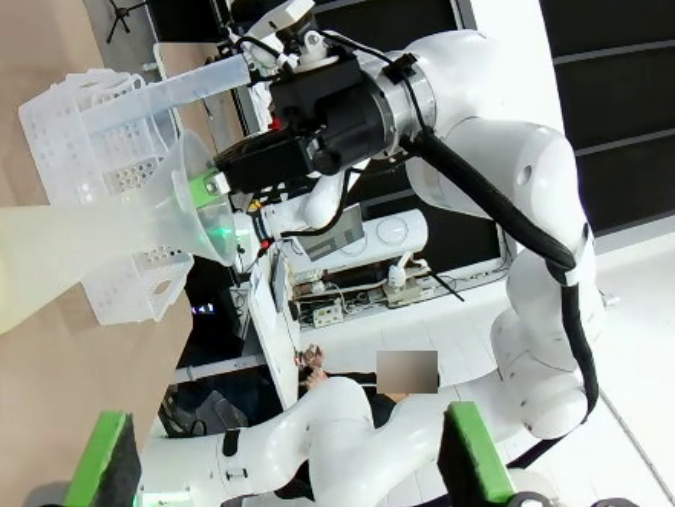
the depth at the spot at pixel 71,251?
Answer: 35.5 cm from the camera.
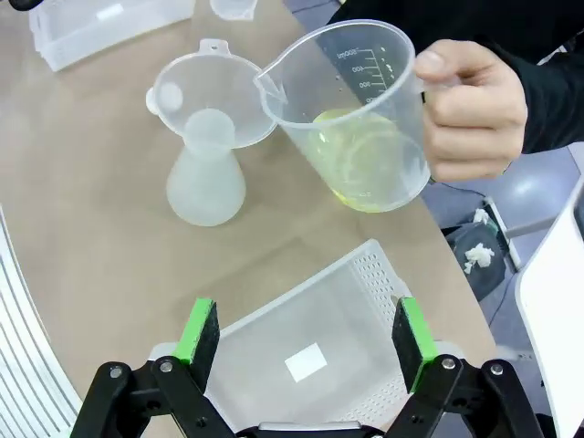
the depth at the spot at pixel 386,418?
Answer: 42.8 cm from the camera.
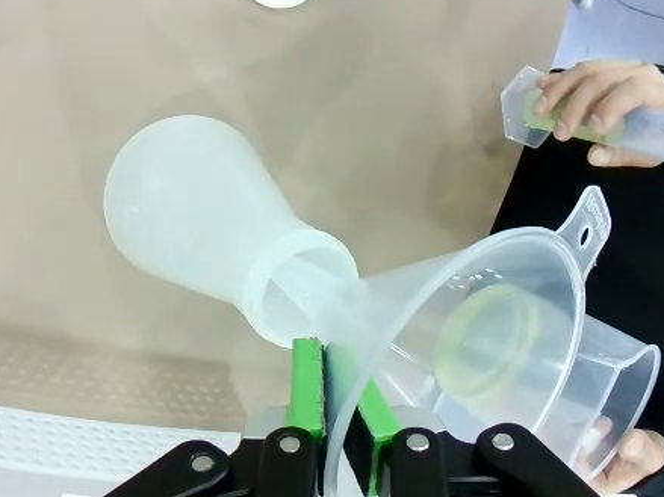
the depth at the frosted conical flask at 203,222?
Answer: 24.6 cm from the camera.
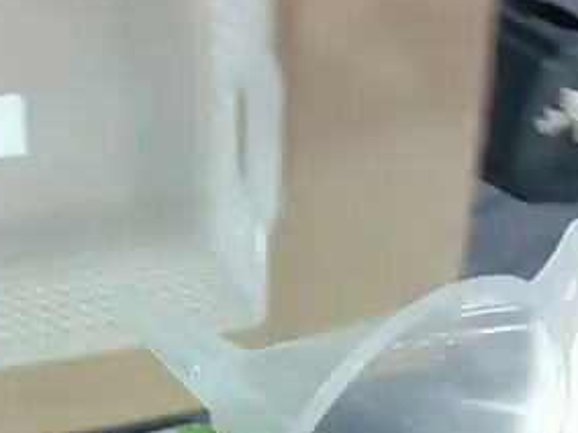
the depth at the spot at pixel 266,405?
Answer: 13.3 cm from the camera.
